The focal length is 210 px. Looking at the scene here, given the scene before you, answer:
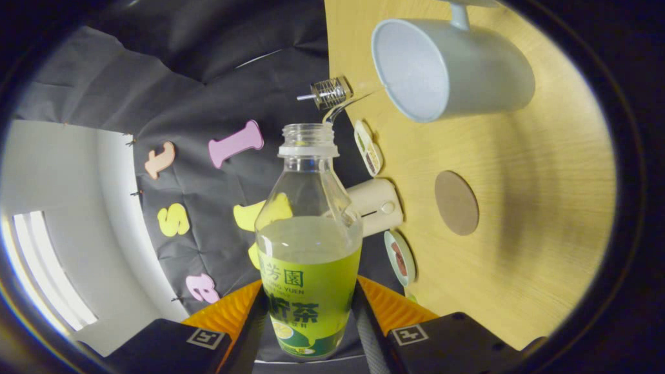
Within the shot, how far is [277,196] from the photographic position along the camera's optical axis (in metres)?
0.102

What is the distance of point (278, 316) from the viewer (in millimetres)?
101

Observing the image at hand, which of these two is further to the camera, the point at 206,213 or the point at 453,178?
the point at 206,213

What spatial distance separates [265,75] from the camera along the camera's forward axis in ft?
2.617

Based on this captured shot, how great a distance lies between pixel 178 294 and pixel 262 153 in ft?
3.791

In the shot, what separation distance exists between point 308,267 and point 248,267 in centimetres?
94.5

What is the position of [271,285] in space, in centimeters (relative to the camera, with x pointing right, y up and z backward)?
(-3.2, -6.2, -9.7)

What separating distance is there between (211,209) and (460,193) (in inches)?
38.24

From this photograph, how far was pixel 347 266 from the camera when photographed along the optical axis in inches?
3.91

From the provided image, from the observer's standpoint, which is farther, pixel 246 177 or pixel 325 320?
pixel 246 177

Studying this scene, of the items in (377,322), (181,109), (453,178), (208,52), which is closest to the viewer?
(377,322)

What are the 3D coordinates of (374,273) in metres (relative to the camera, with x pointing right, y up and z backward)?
(0.182, -0.405, -0.782)

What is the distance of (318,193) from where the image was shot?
0.100m

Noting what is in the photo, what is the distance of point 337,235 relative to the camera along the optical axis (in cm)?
9.7

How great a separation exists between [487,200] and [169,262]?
4.662ft

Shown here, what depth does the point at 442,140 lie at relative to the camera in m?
0.265

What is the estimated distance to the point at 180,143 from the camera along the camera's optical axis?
33.34 inches
